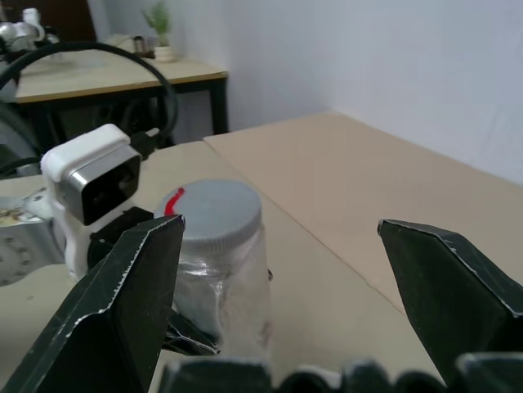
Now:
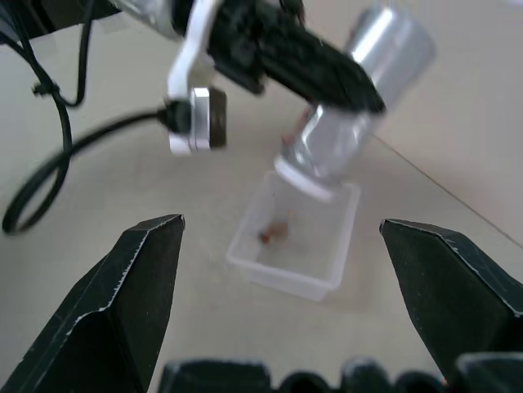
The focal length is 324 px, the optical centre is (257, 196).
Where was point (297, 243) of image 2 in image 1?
out of view
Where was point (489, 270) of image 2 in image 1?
on the gripper
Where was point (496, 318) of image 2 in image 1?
on the gripper
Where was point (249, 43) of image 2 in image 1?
moved
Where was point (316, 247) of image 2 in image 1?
out of view
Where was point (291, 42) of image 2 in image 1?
moved
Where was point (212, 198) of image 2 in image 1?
out of view
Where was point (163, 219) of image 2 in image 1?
on the gripper
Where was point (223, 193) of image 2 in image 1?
out of view
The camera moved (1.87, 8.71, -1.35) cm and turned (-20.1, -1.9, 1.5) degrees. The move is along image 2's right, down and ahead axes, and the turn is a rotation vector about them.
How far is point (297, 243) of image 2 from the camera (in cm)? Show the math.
Match in image 1: out of view, so can't triangulate
Estimated depth ≈ 27.5 cm
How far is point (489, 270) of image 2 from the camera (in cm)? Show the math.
Match in image 1: it moves with the camera, so can't triangulate
Estimated depth ≈ 6.5 cm
